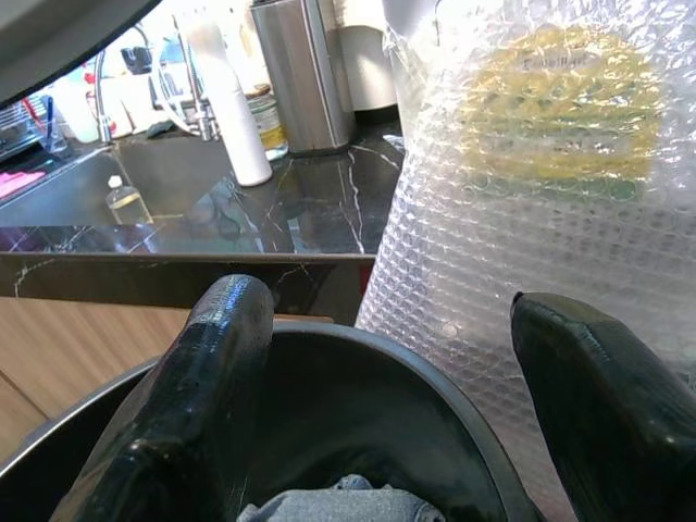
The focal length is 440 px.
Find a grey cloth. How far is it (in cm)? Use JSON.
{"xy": [351, 500], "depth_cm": 32.0}
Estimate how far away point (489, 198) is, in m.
0.195
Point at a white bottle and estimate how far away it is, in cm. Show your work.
Pixel: (124, 200)
Edges: (111, 209), (140, 195)
Span in the image = √((140 − 111)² + (209 − 195)²) = 32 px
True span ≈ 5.5 cm
Distance from the camera = focal length × true span / span in the image = 440 × 5.5 / 32 = 75.6 cm
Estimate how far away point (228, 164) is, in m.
0.786
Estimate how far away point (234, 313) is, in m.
0.079
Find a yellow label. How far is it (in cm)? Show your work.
Pixel: (561, 106)
Edges: (561, 29), (561, 177)
Span in the image = 177 − 29 = 148 px
True span ≈ 5.4 cm
Distance from the camera = focal length × true span / span in the image = 440 × 5.4 / 148 = 16.1 cm
